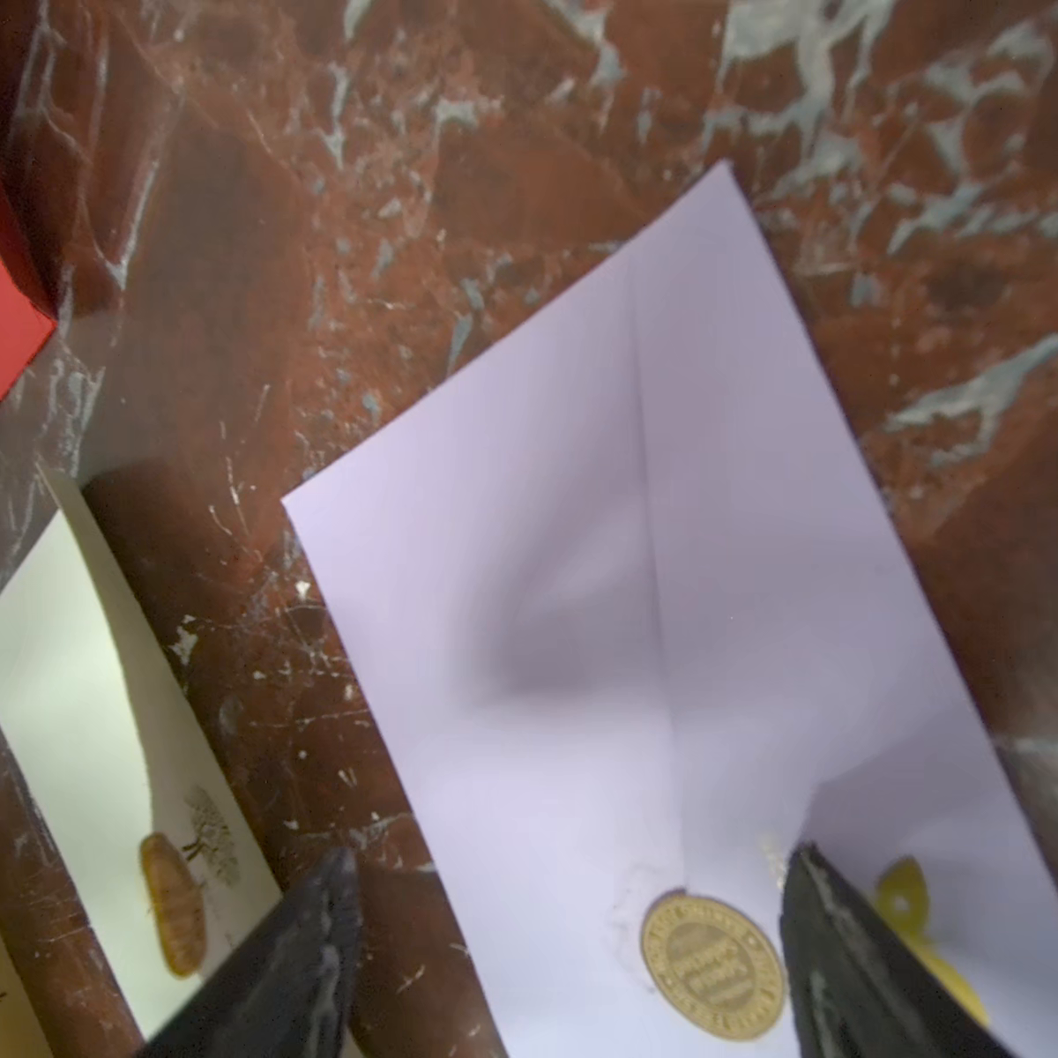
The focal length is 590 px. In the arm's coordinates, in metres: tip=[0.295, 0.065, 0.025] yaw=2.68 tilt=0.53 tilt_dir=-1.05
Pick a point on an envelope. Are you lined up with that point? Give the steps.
Envelope: pixel (659, 674)
Where the gripper would land: (612, 807)
Offset right in the picture ≈ 0.008 m
Offset up in the picture ≈ 0.026 m
Picture right, in the arm's axes = (cos(yaw), sin(yaw)) = (cos(2.68), sin(2.68)) = (-0.895, 0.445)
Picture up, in the arm's axes = (-sin(yaw), cos(yaw)) = (-0.445, -0.895)
Move = offset right × picture right + offset up × picture up = 0.008 × (-0.895, 0.445) + 0.026 × (-0.445, -0.895) = (-0.019, -0.020) m
Target = tip + move = (0.295, 0.065) + (-0.019, -0.020) = (0.276, 0.045) m
Length of the move = √((-0.019)² + (-0.020)²) = 0.028 m
Lined up (within 0.02 m)? 0.028 ≥ 0.02, so no
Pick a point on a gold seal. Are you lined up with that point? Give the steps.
Gold seal: pixel (711, 960)
Where the gripper would land: (612, 807)
Offset right in the picture ≈ 0.020 m
Offset up in the picture ≈ -0.022 m
Picture right, in the arm's axes = (cos(yaw), sin(yaw)) = (cos(2.68), sin(2.68)) = (-0.895, 0.445)
Picture up, in the arm's axes = (-sin(yaw), cos(yaw)) = (-0.445, -0.895)
Move = offset right × picture right + offset up × picture up = 0.020 × (-0.895, 0.445) + (-0.022) × (-0.445, -0.895) = (-0.008, 0.029) m
Target = tip + move = (0.295, 0.065) + (-0.008, 0.029) = (0.287, 0.094) m
Length of the move = √((-0.008)² + 0.029²) = 0.030 m
Lined up (within 0.02 m)? 0.030 ≥ 0.02, so no
